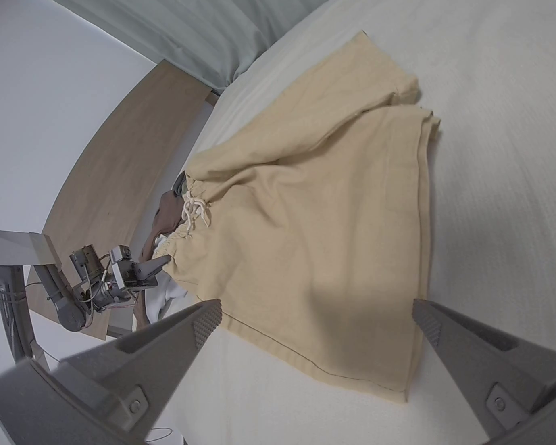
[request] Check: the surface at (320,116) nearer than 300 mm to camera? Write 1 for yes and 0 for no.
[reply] 1
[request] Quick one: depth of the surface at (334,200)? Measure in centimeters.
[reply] 17.2 cm
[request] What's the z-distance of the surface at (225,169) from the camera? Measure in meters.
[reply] 0.289 m
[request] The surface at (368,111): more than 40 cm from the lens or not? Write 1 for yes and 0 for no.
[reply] 0
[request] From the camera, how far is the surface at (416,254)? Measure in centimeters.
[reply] 10.1 cm
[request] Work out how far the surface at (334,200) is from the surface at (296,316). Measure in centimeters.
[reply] 10.1 cm
